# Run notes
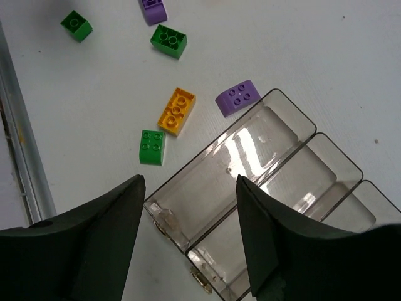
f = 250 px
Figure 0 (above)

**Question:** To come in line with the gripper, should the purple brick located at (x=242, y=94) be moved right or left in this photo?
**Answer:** left

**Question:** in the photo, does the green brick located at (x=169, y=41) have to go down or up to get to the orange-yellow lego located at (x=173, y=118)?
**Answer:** down

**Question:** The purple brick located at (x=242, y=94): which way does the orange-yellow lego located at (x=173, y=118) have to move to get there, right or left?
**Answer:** right

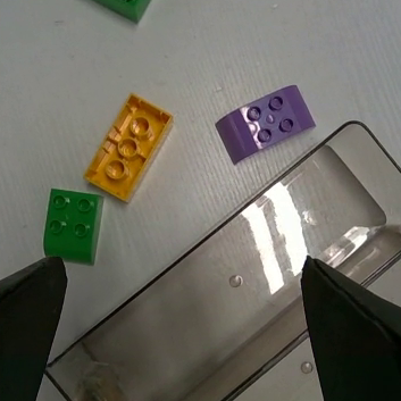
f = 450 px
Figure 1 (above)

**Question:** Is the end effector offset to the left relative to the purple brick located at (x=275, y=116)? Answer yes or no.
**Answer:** Yes

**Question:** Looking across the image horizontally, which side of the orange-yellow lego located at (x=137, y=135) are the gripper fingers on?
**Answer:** right

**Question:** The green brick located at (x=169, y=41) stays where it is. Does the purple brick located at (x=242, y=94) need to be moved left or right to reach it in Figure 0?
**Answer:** left

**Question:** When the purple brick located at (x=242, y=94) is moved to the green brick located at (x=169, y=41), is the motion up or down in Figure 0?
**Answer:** up

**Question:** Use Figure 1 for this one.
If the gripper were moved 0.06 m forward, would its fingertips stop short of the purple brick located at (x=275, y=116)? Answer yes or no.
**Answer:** Yes

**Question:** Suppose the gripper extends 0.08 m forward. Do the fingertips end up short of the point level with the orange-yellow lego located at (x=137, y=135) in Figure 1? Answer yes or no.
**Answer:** Yes

